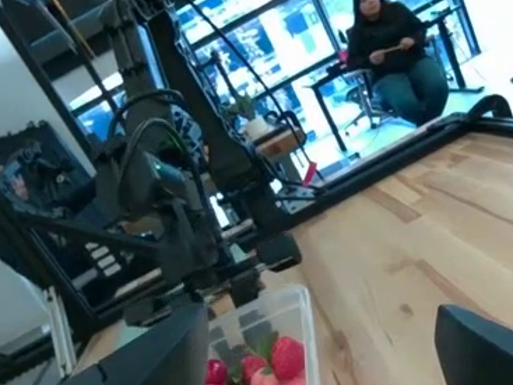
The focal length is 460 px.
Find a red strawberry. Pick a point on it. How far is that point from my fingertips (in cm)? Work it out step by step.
Where the fingertips would meet: pixel (335, 325), depth ~ 10.9 cm
Red strawberry: pixel (288, 354), depth ~ 36.0 cm
Forward = object depth - fingertip depth = 36.0 - 10.9 = 25.1 cm
Right of the fingertips ~ -1.2 cm
Down from the fingertips ~ 6.6 cm
Distance = sqrt(forward**2 + right**2 + down**2) = sqrt(25.1**2 + (-1.2)**2 + 6.6**2) = 26.0 cm
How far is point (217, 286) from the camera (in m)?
0.445
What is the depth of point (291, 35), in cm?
360.6
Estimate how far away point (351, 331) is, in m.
0.424
